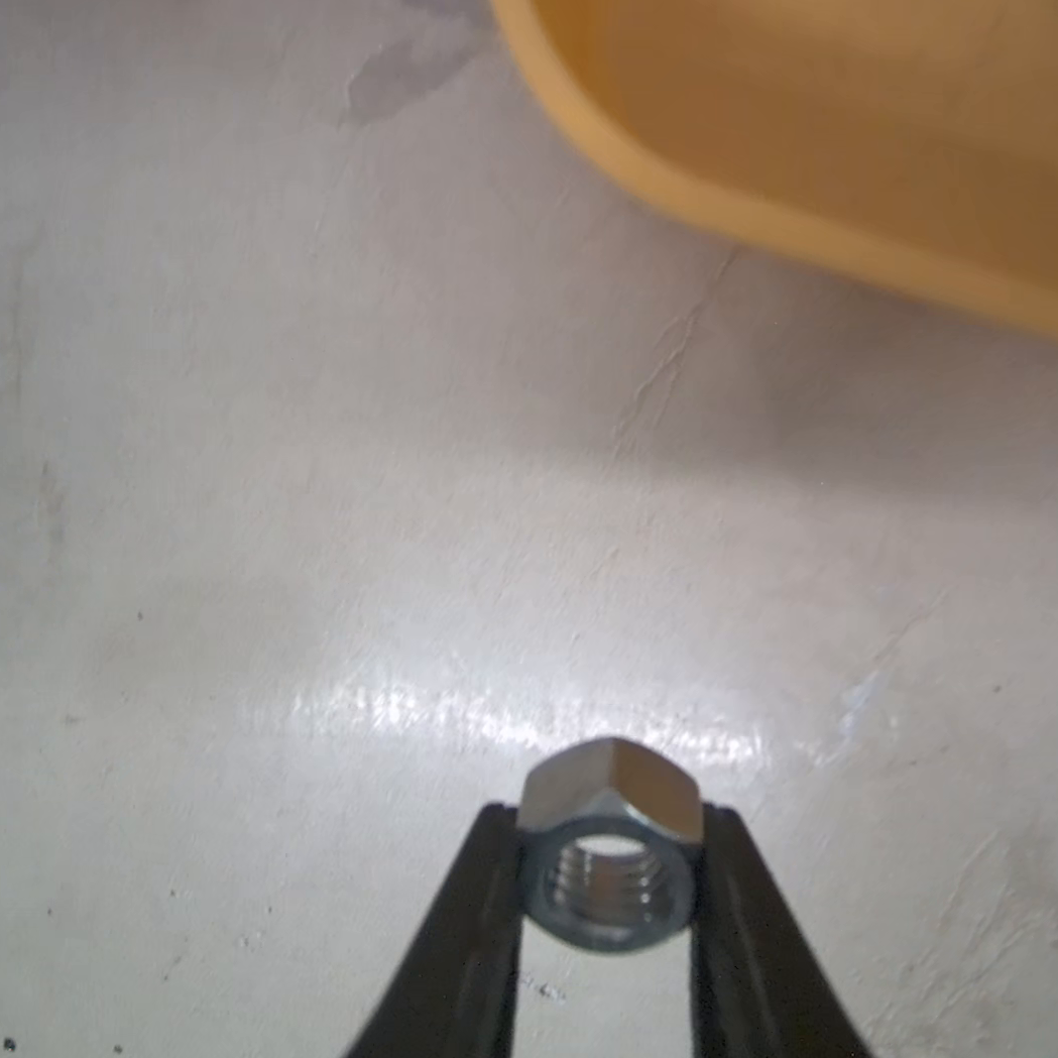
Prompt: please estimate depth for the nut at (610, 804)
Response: About 3.2 in from the camera.

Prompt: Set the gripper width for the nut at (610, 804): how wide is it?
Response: Somewhere near 0.8 in.

